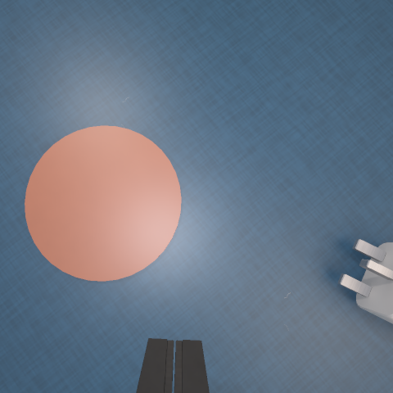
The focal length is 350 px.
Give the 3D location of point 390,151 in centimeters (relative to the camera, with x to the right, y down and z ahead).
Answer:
(12.3, -2.9, 22.9)

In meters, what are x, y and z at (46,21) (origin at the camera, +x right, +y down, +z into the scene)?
(-0.102, -0.118, 0.229)

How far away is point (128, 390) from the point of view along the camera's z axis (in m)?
0.201

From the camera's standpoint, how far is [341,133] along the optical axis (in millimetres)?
229

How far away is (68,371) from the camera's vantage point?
20.0cm

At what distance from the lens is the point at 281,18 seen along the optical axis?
238 millimetres

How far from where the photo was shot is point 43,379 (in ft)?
0.652

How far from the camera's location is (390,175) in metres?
0.227

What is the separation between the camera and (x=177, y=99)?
22.6cm

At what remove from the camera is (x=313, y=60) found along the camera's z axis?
0.235 metres

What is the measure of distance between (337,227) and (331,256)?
0.019 m

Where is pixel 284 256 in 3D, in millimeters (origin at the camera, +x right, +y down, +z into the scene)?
(54, 37, 217)

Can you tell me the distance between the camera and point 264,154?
0.737 ft
